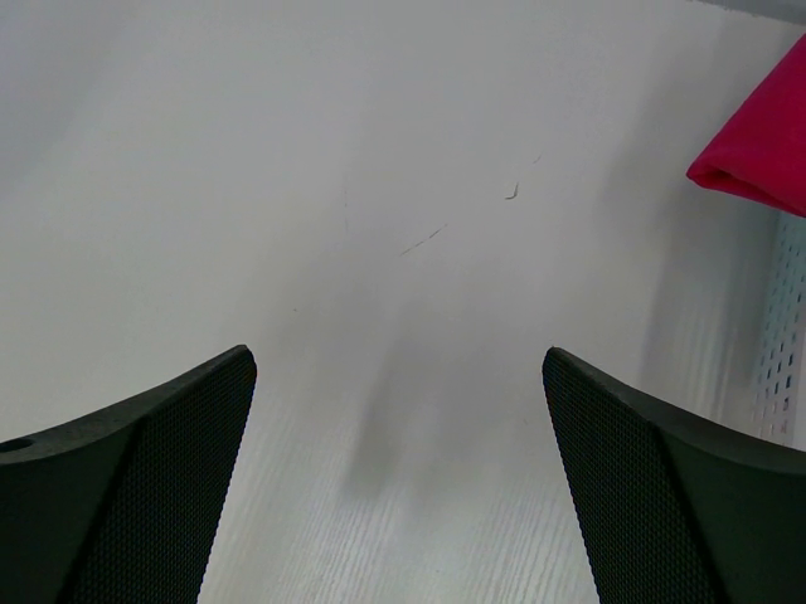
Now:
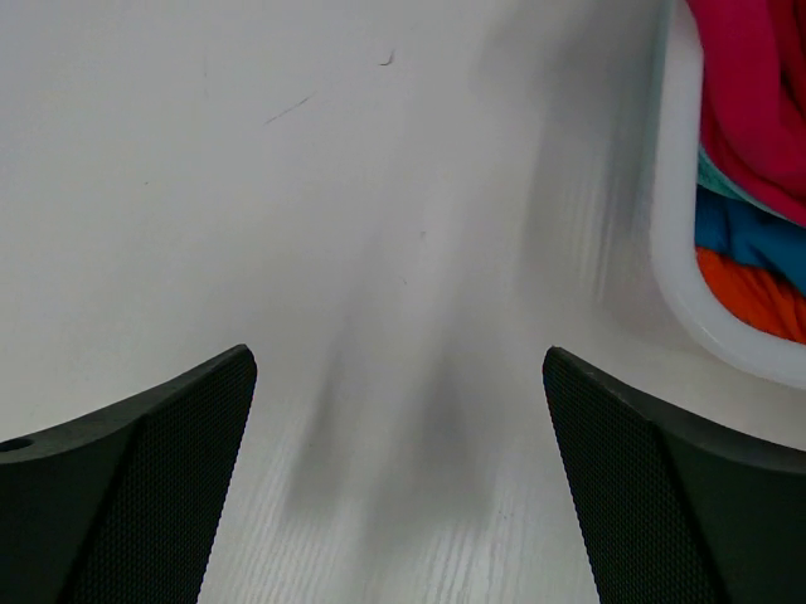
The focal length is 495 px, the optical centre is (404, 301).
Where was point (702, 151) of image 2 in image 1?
out of view
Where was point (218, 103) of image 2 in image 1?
[357, 234]
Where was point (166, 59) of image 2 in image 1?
[312, 188]
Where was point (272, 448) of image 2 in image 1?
[403, 571]
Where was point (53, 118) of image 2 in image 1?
[217, 244]
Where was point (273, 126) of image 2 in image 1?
[406, 258]
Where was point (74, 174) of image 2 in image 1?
[235, 298]
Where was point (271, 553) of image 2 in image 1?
out of view
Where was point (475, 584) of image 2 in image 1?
out of view
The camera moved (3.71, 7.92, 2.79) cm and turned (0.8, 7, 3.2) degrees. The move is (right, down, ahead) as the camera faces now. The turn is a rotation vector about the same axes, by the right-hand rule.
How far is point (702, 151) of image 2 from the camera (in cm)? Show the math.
In image 1: out of view, so can't triangulate
Estimated depth ≈ 21.0 cm
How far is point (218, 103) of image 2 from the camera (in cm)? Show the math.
In image 1: (357, 234)
Lens distortion: small
Corrected for the turn = (357, 234) rotated by (-0.8, -7, -3.2) degrees = (292, 244)
Shift in y = 244 - 103 = 141 px
Pixels from centre = 244 - 301 = -57 px
Depth = (focal length · move down - pixels from centre · move ahead) / shift = (495 · 7.92 - (-57) · 2.79) / 141 = (3920.4 - (-159.03)) / 141 = 4079.43 / 141 = 28.9 cm
